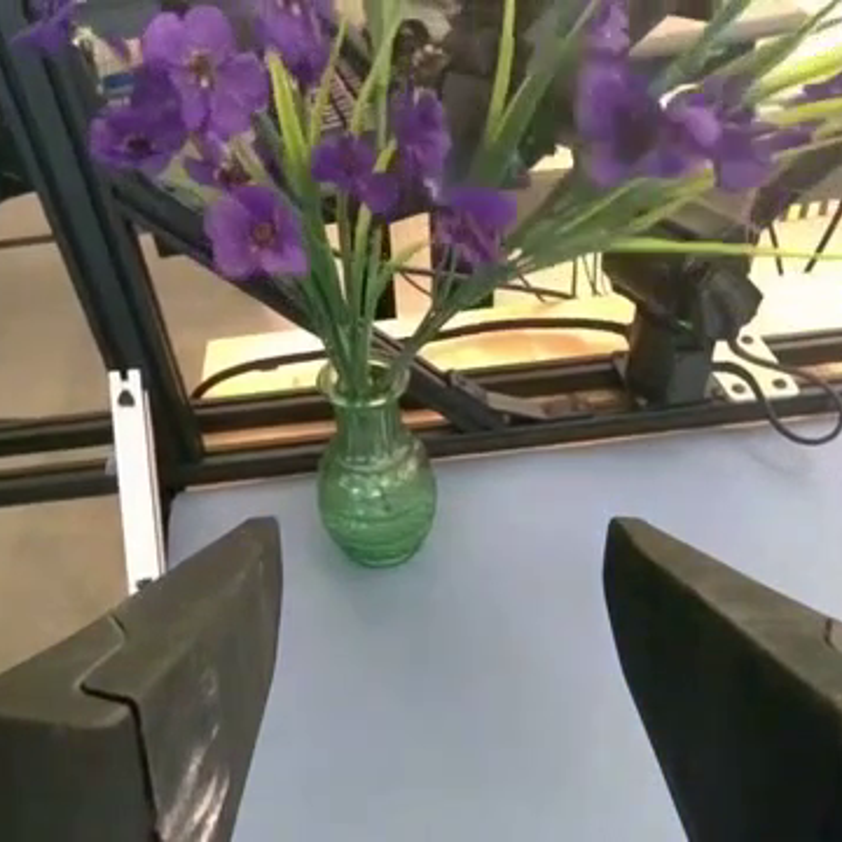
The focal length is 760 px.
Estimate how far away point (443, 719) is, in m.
0.398
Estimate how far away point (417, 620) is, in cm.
44.3
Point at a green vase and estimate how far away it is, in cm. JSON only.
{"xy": [375, 482], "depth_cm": 42.9}
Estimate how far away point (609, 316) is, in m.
0.620
